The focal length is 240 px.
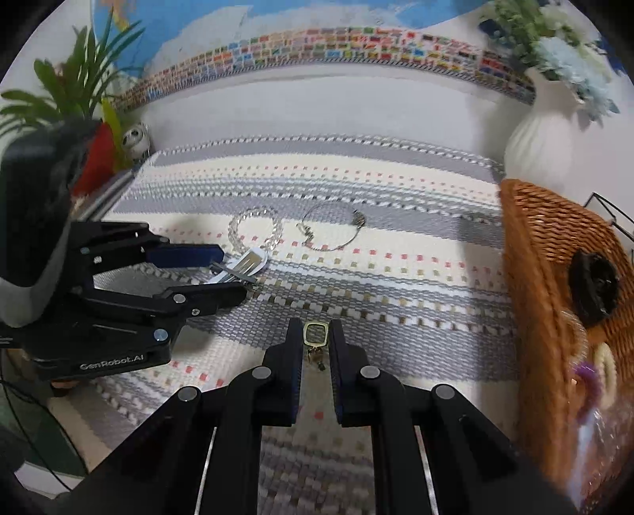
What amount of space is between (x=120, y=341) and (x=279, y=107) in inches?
14.86

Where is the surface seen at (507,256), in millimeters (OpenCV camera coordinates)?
(145, -5, 143)

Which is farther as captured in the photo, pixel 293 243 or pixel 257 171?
pixel 257 171

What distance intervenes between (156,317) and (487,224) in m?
0.28

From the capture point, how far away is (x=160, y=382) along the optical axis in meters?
0.13

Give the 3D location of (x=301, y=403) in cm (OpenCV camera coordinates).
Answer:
(-0.8, 8.0, 12.3)

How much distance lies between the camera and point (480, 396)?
11.0 centimetres

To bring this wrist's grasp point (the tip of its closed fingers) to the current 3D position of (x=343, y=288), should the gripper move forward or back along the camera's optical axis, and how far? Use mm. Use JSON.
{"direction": "forward", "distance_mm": 43}

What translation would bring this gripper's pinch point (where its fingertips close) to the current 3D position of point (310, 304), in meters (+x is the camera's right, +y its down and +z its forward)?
(-0.005, -0.008, 0.037)

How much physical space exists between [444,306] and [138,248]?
22.0cm

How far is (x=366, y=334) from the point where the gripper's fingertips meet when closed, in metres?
0.04

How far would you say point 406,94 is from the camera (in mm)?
261

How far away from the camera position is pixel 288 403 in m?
0.07

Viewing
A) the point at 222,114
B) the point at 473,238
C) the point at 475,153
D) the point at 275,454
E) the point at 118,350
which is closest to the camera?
the point at 118,350

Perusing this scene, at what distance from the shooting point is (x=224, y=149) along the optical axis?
339mm

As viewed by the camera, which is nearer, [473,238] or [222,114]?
[473,238]

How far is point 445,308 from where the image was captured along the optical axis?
6.03 inches

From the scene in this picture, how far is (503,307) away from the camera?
14.5cm

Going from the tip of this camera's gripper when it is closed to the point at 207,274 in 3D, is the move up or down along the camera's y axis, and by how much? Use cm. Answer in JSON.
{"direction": "up", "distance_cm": 2.7}

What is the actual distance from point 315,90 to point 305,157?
0.384 ft

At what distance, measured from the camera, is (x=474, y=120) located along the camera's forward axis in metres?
0.25

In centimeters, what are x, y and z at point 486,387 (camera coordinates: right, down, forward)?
(10.8, 7.9, 11.2)

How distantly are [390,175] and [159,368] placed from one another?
0.29 m

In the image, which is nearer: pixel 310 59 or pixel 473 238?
pixel 473 238

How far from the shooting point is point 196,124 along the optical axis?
14.92 inches

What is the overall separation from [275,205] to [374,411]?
217 mm

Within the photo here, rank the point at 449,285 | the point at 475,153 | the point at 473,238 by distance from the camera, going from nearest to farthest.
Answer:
the point at 449,285 < the point at 473,238 < the point at 475,153
